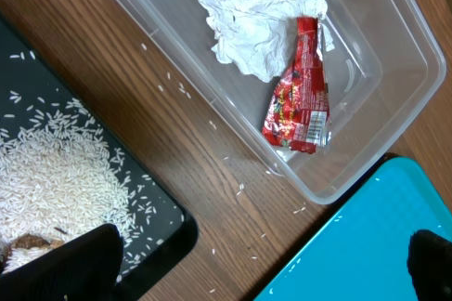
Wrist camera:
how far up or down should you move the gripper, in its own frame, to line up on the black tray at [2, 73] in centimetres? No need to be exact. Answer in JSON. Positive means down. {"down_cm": -1}
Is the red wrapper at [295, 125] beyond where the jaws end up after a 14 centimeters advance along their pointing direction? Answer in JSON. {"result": true}
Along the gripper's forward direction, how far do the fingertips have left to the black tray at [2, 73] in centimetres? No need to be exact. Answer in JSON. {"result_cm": 17}
